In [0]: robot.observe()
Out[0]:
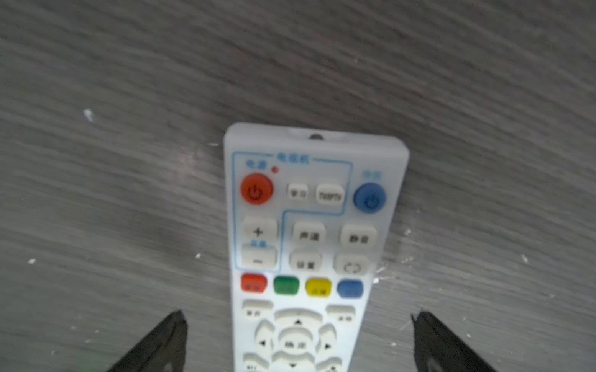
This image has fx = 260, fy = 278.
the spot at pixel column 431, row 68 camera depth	0.07 m.
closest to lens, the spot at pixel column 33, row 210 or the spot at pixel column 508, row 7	The spot at pixel column 508, row 7.
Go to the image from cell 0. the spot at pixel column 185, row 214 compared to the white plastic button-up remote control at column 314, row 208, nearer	The white plastic button-up remote control at column 314, row 208.
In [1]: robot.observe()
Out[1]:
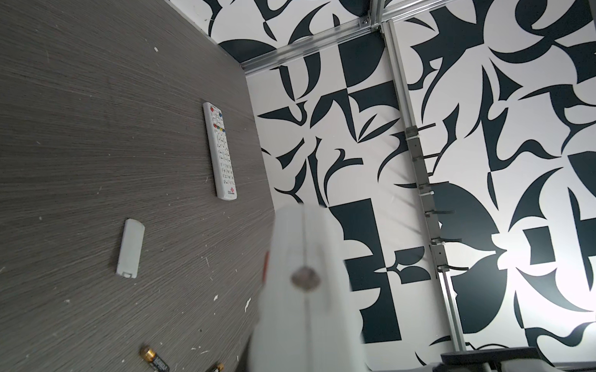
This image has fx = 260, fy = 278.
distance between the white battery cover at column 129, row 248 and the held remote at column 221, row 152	0.25 m.
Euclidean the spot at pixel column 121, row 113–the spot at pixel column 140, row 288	0.20 m.
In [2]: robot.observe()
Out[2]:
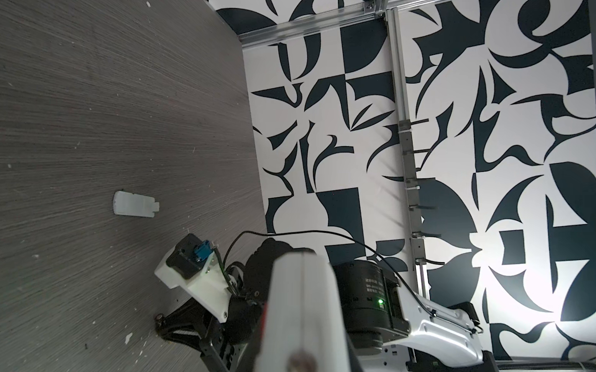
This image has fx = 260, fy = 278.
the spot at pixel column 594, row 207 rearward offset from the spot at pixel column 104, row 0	0.40 m.
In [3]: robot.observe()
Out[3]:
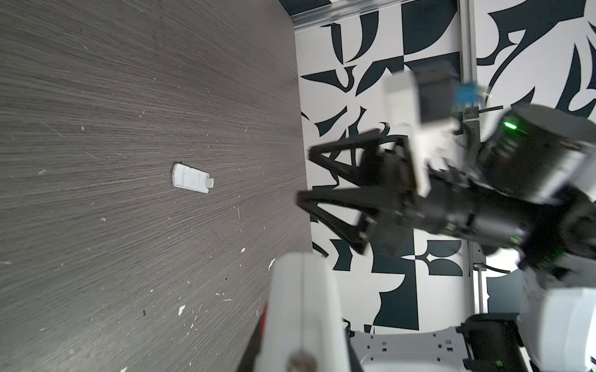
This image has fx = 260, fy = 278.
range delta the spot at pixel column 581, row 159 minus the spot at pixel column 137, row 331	-0.06 m.
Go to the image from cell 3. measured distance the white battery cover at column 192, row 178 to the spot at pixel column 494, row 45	0.77 m.
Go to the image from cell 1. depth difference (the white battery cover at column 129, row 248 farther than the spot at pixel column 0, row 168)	0.09 m.
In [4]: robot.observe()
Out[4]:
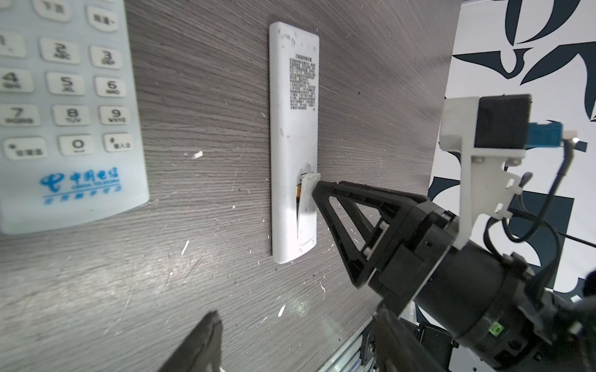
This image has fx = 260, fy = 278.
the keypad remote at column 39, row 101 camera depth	0.09 m.
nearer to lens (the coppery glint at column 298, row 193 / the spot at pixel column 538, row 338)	The spot at pixel column 538, row 338.
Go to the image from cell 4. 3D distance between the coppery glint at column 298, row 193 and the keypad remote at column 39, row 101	0.16 m.
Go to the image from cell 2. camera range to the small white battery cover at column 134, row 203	0.31 m.
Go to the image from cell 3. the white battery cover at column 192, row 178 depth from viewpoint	0.31 m.
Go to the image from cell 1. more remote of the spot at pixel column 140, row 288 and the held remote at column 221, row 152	The held remote at column 221, row 152.
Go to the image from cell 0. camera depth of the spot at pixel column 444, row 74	0.07 m.
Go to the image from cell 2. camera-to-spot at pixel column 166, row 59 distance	0.41 m.
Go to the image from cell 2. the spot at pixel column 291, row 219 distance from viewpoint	0.85 m.
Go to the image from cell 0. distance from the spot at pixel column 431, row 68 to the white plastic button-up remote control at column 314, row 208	0.05 m.
